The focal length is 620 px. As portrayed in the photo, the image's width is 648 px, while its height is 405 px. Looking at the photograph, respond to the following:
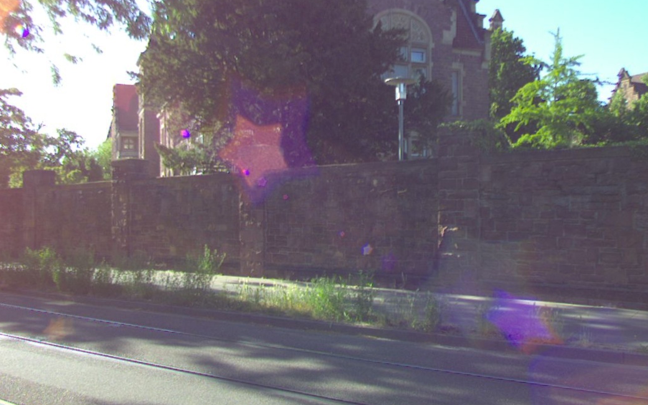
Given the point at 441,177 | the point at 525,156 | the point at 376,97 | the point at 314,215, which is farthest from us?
the point at 376,97

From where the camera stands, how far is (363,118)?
18.6 m

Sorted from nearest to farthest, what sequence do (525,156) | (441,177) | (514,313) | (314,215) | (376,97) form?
(514,313)
(525,156)
(441,177)
(314,215)
(376,97)

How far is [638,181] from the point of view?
29.4ft

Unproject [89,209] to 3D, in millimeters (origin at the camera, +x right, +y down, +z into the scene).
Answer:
(-6571, 174, 17228)

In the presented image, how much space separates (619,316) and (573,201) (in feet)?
6.21

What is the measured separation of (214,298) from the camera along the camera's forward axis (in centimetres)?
1016

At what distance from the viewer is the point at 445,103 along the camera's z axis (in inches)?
777

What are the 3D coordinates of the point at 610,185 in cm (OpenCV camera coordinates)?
(419, -23, 922)

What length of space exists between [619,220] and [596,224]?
0.33m

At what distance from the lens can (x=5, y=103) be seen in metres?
44.8

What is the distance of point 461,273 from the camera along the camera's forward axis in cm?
1043

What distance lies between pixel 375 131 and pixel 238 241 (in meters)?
7.32

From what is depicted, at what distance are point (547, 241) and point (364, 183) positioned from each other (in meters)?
3.49

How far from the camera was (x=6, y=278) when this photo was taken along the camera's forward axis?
12.9 metres

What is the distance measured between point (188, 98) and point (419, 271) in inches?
409

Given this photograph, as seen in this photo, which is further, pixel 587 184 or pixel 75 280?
pixel 75 280

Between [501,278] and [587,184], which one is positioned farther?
[501,278]

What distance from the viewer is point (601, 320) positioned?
790 centimetres

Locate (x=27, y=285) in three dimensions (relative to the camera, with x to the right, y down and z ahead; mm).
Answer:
(-6083, 1651, 12570)

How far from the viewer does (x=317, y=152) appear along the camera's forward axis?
19128 millimetres

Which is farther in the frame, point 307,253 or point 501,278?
point 307,253

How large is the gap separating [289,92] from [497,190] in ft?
38.4
